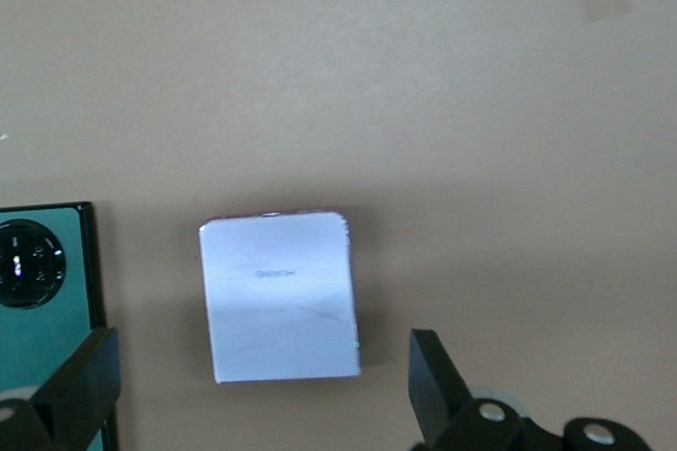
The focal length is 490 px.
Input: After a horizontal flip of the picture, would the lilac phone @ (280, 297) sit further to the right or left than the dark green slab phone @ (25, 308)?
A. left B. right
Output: A
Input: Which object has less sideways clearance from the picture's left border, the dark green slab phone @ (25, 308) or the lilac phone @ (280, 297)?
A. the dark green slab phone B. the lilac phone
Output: A
